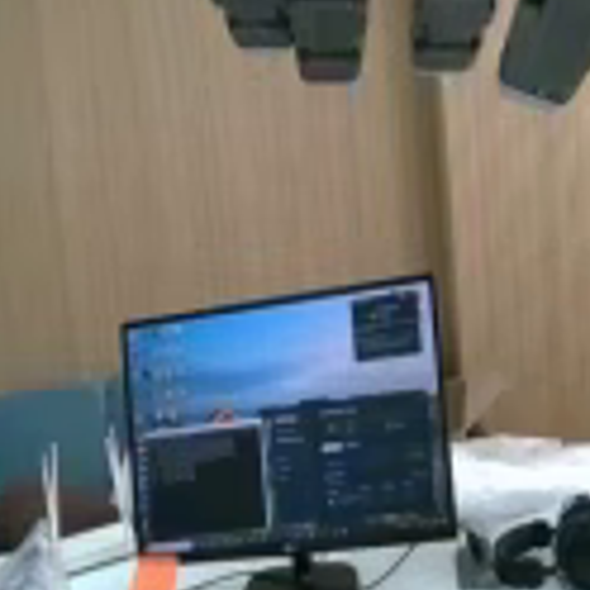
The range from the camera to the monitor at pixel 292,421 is 109.4cm.
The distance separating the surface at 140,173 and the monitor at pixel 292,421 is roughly 195.8cm.
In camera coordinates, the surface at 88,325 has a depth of 285.3cm.
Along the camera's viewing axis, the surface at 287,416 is 109.6cm out.
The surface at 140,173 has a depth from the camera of 284.5cm.
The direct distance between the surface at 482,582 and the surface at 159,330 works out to 63.8cm.
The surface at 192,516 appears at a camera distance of 111.4cm.
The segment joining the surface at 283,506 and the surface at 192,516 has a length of 15.9cm.
